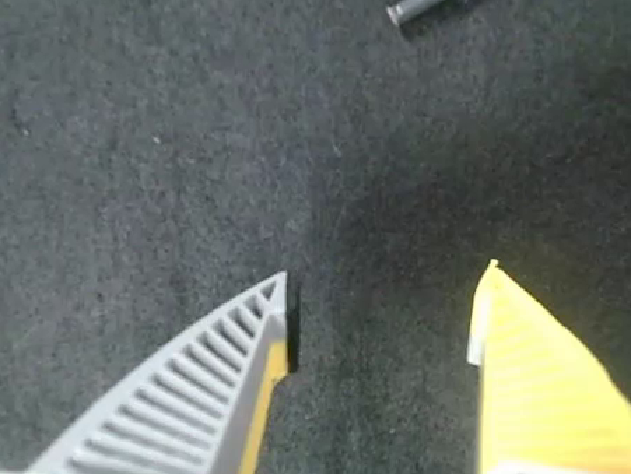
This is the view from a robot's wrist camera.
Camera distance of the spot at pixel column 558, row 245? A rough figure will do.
5in
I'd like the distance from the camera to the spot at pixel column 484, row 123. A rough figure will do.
5in
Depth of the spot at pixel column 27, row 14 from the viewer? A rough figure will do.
5in
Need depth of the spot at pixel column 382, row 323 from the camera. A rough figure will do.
6in
